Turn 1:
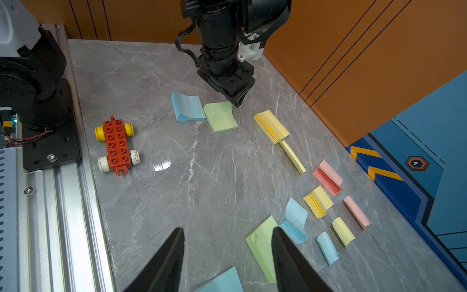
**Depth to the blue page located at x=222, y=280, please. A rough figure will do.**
0.26m

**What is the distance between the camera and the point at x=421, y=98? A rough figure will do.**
0.45m

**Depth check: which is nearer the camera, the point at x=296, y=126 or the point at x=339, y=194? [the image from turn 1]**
the point at x=339, y=194

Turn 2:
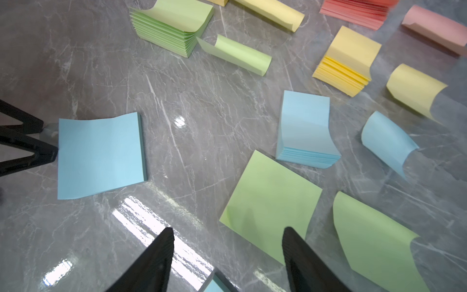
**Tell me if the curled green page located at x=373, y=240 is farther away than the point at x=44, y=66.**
no

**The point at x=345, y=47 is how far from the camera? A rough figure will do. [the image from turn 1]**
0.56m

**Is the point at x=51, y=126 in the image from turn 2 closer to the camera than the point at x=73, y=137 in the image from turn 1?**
yes

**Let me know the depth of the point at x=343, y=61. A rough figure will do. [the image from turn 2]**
0.19m

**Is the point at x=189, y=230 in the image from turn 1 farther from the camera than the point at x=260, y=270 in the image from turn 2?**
yes

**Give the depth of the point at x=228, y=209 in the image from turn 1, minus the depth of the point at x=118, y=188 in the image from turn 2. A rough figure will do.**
0.15m

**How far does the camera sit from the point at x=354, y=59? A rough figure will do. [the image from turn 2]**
0.20m

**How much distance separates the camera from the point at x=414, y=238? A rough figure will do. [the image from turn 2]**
0.16m

